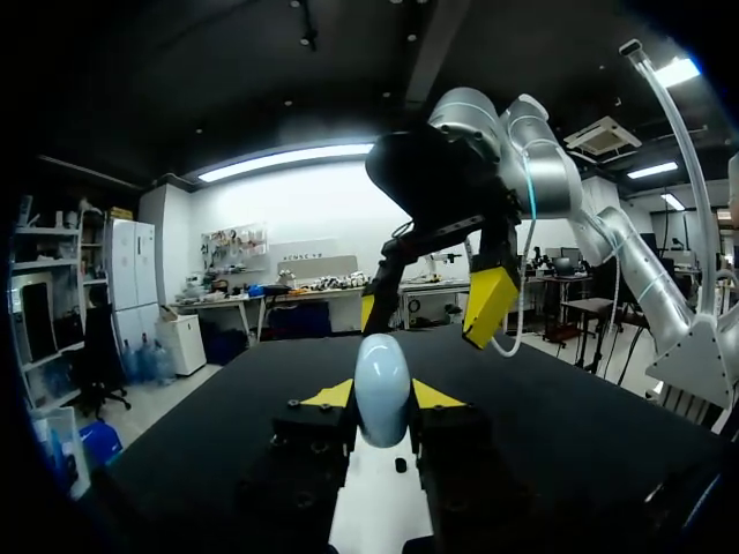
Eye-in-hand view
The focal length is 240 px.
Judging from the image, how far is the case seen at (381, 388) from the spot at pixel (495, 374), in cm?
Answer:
35.6 cm.
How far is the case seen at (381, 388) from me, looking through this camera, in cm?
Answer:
9.0 cm.
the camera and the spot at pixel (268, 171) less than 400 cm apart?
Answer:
Yes.
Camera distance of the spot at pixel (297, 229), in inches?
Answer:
118.2 in.
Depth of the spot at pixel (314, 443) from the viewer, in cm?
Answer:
6.6 cm.
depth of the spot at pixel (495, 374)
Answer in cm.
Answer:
37.2 cm.
